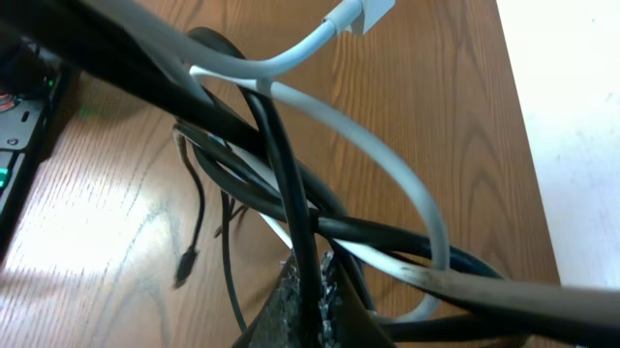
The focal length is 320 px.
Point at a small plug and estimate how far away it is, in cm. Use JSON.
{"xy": [188, 259], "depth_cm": 39.1}
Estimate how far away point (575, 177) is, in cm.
45.7
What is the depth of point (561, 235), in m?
0.47
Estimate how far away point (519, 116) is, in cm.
56.1
